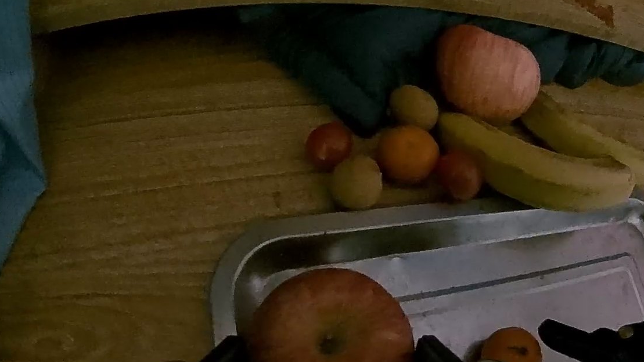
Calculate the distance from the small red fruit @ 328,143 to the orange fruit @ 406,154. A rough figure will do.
It comes to 40 millimeters.
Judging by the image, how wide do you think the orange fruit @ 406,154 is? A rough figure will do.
Just about 31 millimeters.
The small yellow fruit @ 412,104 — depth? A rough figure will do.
Estimated at 224 millimeters.
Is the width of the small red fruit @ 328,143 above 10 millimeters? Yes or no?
yes
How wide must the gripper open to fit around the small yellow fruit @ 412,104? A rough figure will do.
Roughly 28 millimeters.
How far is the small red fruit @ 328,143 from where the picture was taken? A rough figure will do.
Its depth is about 212 millimeters.
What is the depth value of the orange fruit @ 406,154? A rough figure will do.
That's 212 millimeters.
